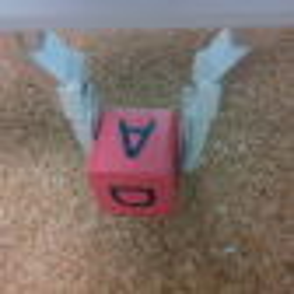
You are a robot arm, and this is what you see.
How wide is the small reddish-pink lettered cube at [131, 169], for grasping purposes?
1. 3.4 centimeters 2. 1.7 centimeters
1
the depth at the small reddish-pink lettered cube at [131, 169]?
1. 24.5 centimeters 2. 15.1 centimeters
2
